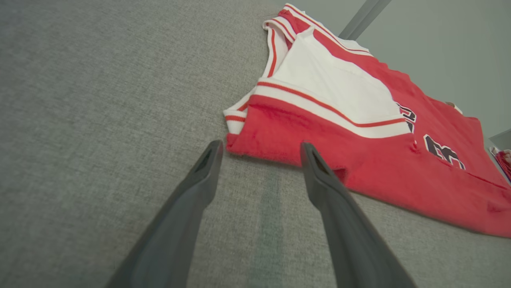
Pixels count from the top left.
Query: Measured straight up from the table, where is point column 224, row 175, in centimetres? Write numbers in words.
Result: Zero centimetres
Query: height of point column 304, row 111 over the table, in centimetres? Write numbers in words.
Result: Two centimetres
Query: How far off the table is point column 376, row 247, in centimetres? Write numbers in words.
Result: Six centimetres
